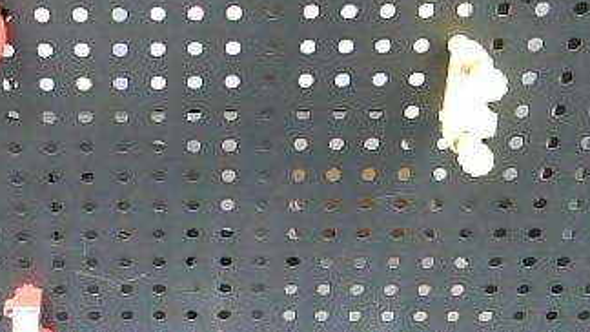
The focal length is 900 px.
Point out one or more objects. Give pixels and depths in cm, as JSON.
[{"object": "yellow toggle handle", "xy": [478, 81], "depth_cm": 34.4}, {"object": "black perforated pegboard panel", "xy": [99, 126], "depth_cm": 39.2}]
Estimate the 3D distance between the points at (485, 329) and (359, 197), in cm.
10.3
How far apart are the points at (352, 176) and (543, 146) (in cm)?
8.6
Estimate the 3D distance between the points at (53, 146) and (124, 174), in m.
0.034
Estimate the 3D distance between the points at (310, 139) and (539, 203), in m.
0.114
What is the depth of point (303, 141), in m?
0.395
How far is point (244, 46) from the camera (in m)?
0.374
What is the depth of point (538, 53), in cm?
38.2
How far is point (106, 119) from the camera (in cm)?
39.0
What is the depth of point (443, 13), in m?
0.371
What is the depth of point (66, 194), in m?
0.406
